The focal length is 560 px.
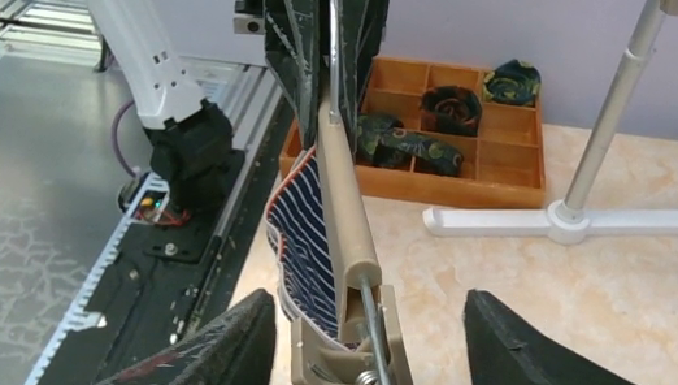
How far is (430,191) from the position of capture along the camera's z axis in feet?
2.394

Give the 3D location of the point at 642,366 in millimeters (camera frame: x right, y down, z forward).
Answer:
(332, 189, 576)

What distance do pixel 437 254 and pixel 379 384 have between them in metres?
0.576

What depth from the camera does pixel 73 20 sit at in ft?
3.425

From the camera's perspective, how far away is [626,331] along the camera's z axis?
60.7 centimetres

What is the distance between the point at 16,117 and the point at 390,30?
0.567 metres

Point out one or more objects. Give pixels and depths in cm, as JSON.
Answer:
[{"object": "end clip", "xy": [350, 383], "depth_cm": 13.9}]

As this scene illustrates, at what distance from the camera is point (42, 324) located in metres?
0.624

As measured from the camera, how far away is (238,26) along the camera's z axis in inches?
11.84

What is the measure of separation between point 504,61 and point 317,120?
0.709 meters

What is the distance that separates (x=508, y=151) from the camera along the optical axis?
77.1 cm

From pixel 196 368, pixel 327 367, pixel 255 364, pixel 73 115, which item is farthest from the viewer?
pixel 73 115

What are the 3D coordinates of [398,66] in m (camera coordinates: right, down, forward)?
(0.096, -0.197, 0.896)

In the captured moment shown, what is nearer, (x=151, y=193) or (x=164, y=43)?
(x=164, y=43)

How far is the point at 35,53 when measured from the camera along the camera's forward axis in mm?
982

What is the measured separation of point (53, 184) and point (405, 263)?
18.65 inches

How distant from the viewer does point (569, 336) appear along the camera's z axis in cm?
60.4

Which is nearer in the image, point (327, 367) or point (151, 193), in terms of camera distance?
point (327, 367)
